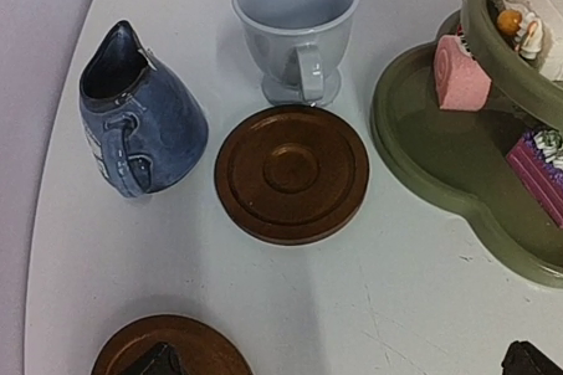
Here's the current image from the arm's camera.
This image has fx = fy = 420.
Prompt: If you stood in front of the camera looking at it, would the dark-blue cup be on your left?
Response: no

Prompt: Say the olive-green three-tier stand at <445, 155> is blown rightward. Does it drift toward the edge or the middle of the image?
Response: the edge

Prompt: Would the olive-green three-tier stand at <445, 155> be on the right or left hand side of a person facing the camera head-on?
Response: left

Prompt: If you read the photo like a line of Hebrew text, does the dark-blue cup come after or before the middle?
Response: after

